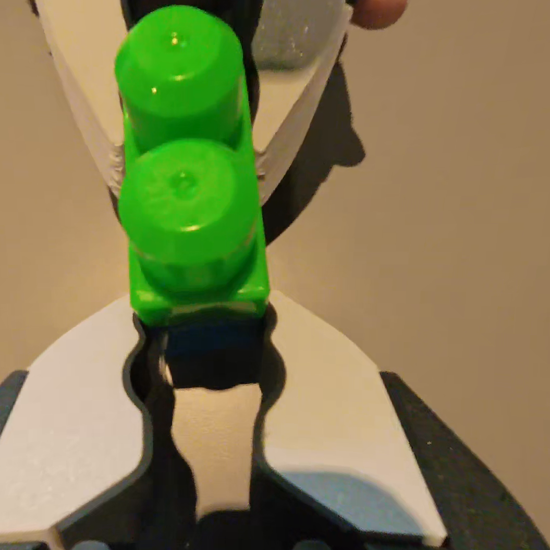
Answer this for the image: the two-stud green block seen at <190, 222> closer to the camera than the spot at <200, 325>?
yep
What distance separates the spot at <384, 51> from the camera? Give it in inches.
7.9 inches
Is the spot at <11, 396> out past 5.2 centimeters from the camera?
yep
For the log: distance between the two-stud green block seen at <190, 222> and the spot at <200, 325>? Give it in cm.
4.0 centimeters
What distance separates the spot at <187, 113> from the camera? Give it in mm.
87 millimeters
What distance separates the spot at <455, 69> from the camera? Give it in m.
0.200 meters
